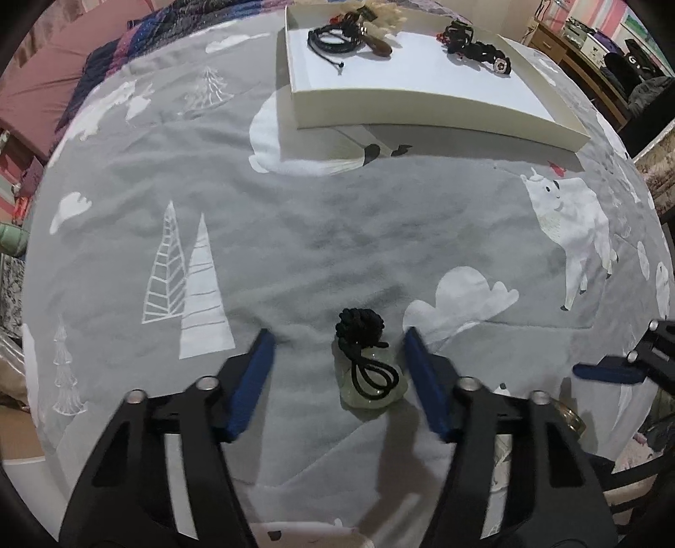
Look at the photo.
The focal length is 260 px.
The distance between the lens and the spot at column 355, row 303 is 131 millimetres.
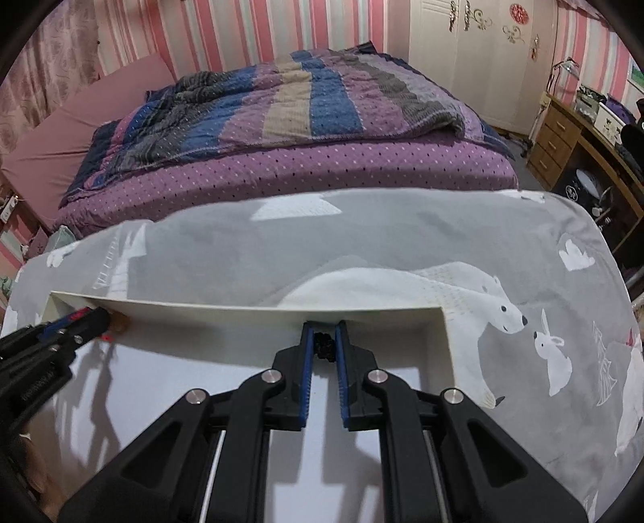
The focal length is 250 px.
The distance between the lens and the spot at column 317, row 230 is 183 millimetres.
